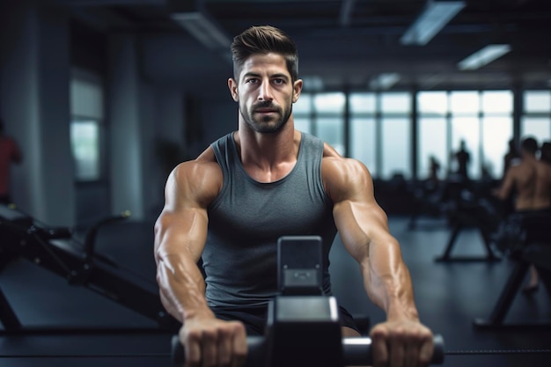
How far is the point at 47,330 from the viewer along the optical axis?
3113mm

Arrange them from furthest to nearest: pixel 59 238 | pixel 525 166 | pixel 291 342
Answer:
pixel 525 166, pixel 59 238, pixel 291 342

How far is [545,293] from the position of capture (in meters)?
4.16

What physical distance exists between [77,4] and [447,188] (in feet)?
13.1

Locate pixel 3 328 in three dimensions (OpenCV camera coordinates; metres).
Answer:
(-1.36, 0.72, 3.17)

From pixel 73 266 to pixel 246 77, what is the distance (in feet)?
6.42

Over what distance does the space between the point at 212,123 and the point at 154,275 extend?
9.89m

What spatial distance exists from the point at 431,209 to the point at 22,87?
15.6 ft

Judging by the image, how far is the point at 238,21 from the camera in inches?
310

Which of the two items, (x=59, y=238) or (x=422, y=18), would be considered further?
(x=422, y=18)

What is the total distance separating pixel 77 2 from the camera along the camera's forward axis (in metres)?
6.02

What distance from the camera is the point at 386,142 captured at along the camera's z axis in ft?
44.0

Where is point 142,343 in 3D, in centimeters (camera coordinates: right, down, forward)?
(-61, 73, 292)

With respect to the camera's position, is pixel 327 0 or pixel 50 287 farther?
pixel 327 0

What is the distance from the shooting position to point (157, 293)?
9.48ft

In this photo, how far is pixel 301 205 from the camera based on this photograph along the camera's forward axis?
139 centimetres

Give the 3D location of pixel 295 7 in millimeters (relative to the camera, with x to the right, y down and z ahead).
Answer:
(249, -2209, 7988)

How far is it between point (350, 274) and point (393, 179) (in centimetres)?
660

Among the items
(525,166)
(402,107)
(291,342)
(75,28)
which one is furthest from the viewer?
(402,107)

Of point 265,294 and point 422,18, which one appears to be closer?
point 265,294

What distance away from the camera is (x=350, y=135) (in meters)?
12.9

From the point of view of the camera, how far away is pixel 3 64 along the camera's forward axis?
232 inches

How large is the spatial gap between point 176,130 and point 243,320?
981 centimetres
